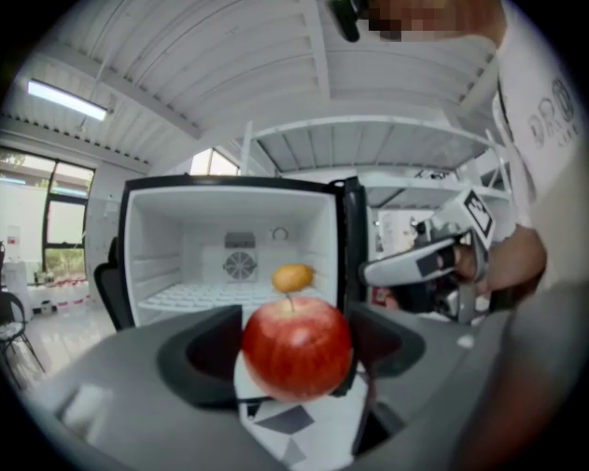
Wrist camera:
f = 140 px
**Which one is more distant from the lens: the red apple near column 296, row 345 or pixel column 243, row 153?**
pixel column 243, row 153

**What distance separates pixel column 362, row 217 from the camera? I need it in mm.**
roughly 217 mm

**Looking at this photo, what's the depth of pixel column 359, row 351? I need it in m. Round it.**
roughly 0.06 m

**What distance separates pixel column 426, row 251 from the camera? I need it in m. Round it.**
roughly 0.10 m

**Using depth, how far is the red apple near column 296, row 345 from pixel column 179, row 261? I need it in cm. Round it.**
roughly 41 cm

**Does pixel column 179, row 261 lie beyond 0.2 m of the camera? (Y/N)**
Y

